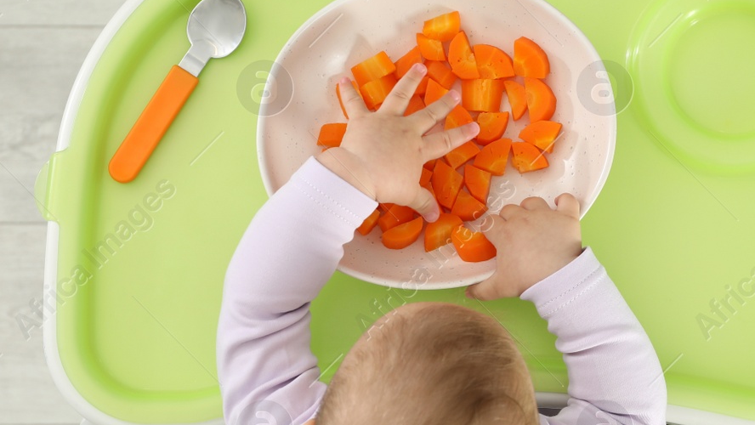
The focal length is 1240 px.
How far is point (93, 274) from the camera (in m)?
0.752
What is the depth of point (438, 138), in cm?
72.8
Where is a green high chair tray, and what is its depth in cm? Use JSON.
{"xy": [668, 216], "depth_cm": 75.8}
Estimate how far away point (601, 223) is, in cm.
76.0
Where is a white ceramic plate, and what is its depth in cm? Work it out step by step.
Pixel: (398, 36)
Endpoints: (264, 95), (612, 106)
Size in pixels = sqrt((612 - 264)^2 + (106 - 95)^2) = 348 px
True size ≈ 20.7 cm
Depth = focal length * true size / size in pixels = 1240 * 20.7 / 348 = 73.8 cm
